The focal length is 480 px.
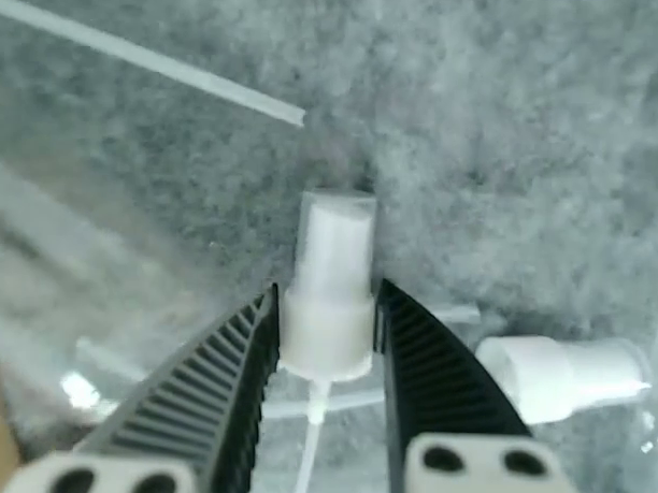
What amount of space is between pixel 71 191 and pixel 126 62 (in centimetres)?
4.0

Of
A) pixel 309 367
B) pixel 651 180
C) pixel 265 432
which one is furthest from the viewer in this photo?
pixel 265 432

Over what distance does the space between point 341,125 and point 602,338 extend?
11.6 cm

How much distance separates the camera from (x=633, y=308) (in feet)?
0.53

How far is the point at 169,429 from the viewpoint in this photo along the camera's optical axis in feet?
0.28

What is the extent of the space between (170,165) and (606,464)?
20.2 cm

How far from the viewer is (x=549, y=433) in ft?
0.61

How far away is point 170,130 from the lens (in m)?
0.13

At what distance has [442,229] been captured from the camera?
146 millimetres

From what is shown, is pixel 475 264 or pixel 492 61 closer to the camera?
pixel 492 61

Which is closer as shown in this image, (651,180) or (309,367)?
(309,367)

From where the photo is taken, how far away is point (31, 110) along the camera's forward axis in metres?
0.12

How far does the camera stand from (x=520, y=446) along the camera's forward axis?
7.6 centimetres

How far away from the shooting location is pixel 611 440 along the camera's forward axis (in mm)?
191

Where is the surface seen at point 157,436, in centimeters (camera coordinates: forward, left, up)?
(8.4, 3.0, -3.3)

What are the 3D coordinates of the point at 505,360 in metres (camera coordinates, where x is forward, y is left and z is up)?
(0.151, -0.055, -0.035)

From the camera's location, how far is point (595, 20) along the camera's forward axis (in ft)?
0.40

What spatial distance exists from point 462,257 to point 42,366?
0.14 meters

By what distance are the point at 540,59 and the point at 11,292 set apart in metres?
0.17

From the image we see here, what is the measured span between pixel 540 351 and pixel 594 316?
0.087 ft

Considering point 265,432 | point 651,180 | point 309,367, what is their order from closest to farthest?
1. point 309,367
2. point 651,180
3. point 265,432

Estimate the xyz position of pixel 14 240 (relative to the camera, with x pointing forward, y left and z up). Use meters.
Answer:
(0.142, 0.092, 0.002)
